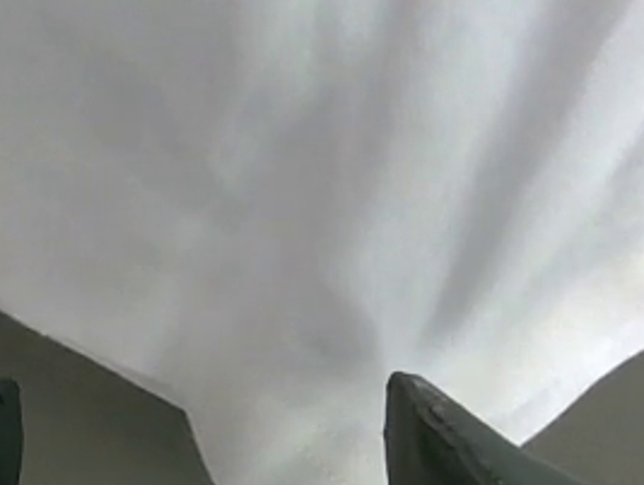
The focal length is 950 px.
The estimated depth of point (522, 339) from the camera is 16.8cm.
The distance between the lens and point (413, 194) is 15.2cm.
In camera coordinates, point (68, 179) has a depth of 15.0cm.
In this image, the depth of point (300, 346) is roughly 17.1cm.
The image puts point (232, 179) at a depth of 15.1cm.
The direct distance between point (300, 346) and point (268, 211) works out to 2.9cm.
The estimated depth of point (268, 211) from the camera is 15.5cm.
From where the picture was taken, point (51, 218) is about 15.5cm away.
